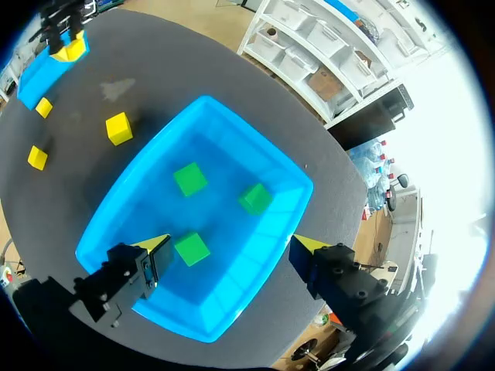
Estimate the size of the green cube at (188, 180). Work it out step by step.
Physical size ≈ 2.9 cm
Opposite edges: (178, 186), (201, 173)
Apparent size = √((201 - 178)² + (186 - 173)²) = 26 px
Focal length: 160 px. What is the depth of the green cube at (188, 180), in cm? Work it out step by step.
Distance = focal length · physical size / apparent size = 160 · 2.9 / 26 = 17.8 cm
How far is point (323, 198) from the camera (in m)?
0.272
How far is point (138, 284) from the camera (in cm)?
5.2
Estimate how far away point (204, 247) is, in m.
0.162
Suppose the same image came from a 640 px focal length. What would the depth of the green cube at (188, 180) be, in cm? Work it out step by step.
Distance = focal length · physical size / apparent size = 640 · 2.9 / 26 = 71.4 cm
